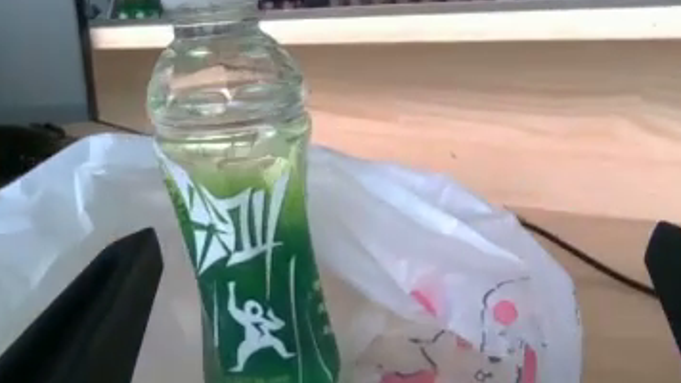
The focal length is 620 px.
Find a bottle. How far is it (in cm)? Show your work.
Location: (226, 92)
Edge pixels: (172, 196), (305, 168)
Apparent size = √((305 − 172)² + (196 − 168)²) = 136 px
True size ≈ 4.6 cm
Depth = focal length × true size / apparent size = 620 × 4.6 / 136 = 21.0 cm
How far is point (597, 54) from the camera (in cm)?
51.5
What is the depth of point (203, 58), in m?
0.20
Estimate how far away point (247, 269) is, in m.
0.22
